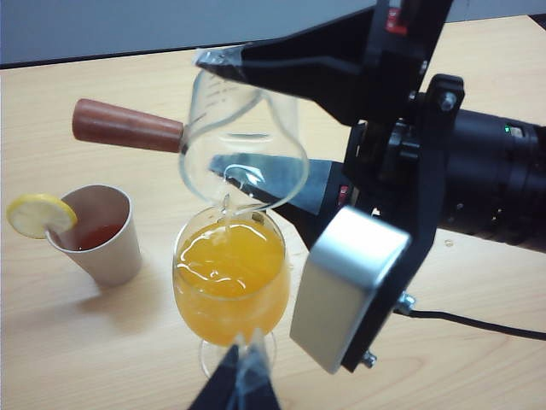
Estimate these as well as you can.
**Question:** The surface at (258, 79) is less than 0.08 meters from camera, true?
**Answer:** no

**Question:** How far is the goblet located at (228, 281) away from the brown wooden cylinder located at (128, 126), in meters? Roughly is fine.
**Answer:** about 0.10 meters

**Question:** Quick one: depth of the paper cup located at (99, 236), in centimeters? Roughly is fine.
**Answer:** about 41 centimeters

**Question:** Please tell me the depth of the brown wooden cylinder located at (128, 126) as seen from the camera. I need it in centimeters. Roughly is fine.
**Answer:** about 17 centimeters

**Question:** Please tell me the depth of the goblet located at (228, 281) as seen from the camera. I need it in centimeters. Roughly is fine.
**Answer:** about 23 centimeters

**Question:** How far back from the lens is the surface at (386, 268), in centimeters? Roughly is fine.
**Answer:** about 10 centimeters

